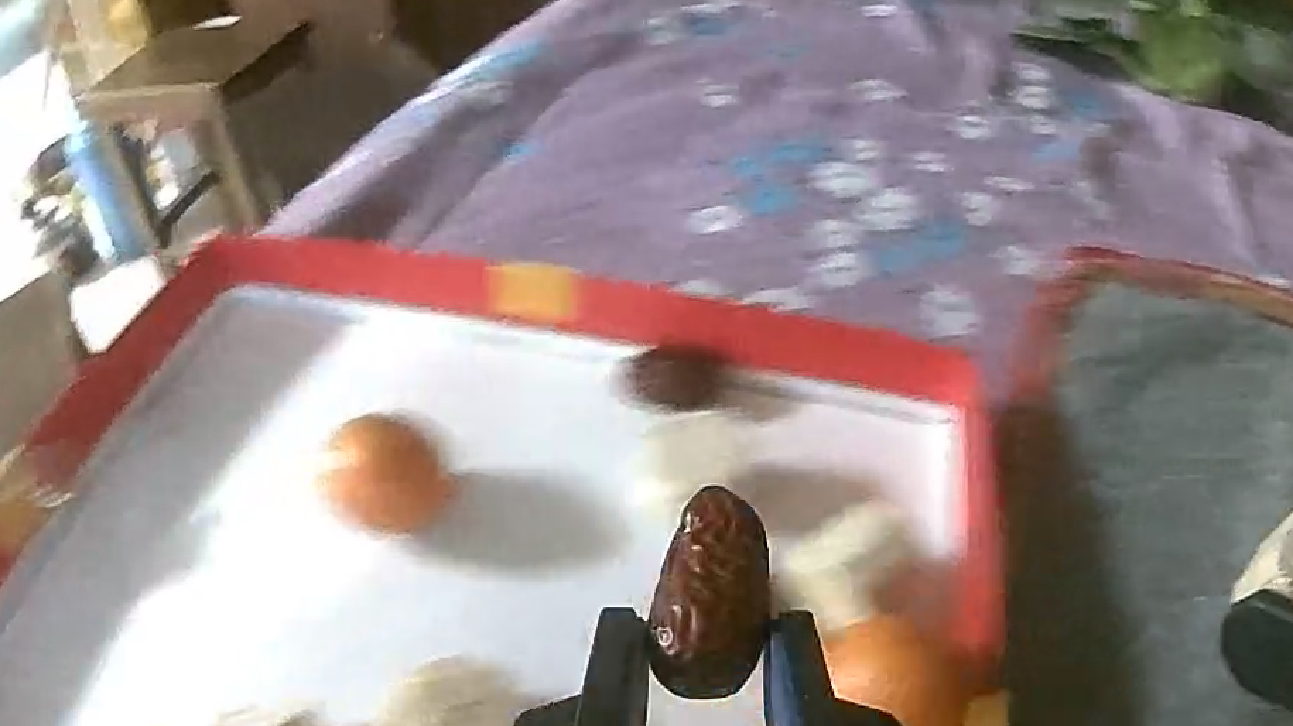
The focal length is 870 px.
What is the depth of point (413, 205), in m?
0.334
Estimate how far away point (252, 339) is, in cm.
26.1
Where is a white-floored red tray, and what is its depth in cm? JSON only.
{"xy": [6, 486], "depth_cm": 18.1}
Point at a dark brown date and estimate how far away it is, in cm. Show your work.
Pixel: (708, 593)
Edges: (688, 700), (742, 498)
Size in the image = sqrt((742 - 688)**2 + (700 - 498)**2) = 209 px
Physical size ~ 3.1 cm
Distance from the camera = focal length * physical size / size in the image = 870 * 3.1 / 209 = 12.9 cm
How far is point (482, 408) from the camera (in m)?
0.247
